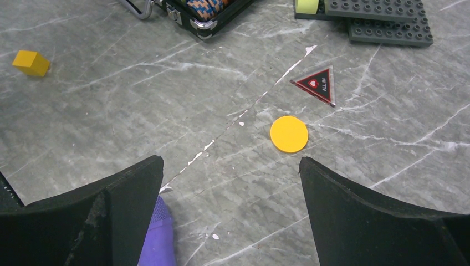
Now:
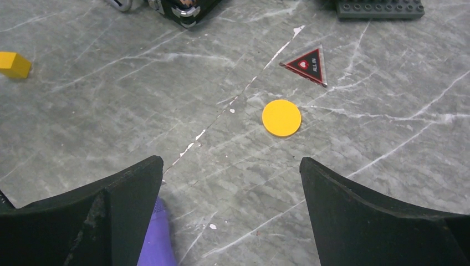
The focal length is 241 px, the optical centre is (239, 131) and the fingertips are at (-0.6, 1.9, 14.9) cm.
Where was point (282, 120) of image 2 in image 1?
[289, 136]
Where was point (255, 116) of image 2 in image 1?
[264, 131]
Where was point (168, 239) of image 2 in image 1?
[171, 246]
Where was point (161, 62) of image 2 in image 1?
[175, 71]
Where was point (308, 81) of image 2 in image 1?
[317, 99]
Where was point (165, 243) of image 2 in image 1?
[169, 250]
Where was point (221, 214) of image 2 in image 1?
[224, 224]
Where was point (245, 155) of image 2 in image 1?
[251, 169]
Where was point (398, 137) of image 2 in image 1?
[401, 161]
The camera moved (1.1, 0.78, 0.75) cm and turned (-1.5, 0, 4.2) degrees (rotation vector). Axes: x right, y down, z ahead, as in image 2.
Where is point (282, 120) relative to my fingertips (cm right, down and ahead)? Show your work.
Match in image 1: (289, 136)
Lens distortion: small
With the camera's turn undone = (289, 136) rotated by (1.5, 0, -4.2) degrees = (289, 126)
Disparity in x = 289 - 282 = 7 px, too small to triangulate
Depth ~ 30.7 cm
Right of the camera = (x - centre x) * depth / focal length = (282 - 239) * 30.7 / 241 = 5.5 cm
Down from the camera = (y - centre y) * depth / focal length = (120 - 131) * 30.7 / 241 = -1.4 cm
Offset = (right, down, depth) - fingertips = (5.5, -1.4, 30.7) - (-0.6, 1.9, 14.9) = (6.1, -3.3, 15.8) cm
Would the fingertips close on that exact spot? no
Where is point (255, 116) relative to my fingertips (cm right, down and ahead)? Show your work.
Match in image 1: (264, 131)
Lens distortion: small
With the camera's turn undone = (264, 131) rotated by (1.5, 0, -4.2) degrees = (264, 123)
Disparity in x = 264 - 255 = 9 px, too small to triangulate
Depth ~ 31.3 cm
Right of the camera = (x - centre x) * depth / focal length = (255 - 239) * 31.3 / 241 = 2.1 cm
Down from the camera = (y - centre y) * depth / focal length = (116 - 131) * 31.3 / 241 = -1.9 cm
Offset = (right, down, depth) - fingertips = (2.1, -1.9, 31.3) - (-0.6, 1.9, 14.9) = (2.7, -3.8, 16.4) cm
Would the fingertips close on that exact spot? no
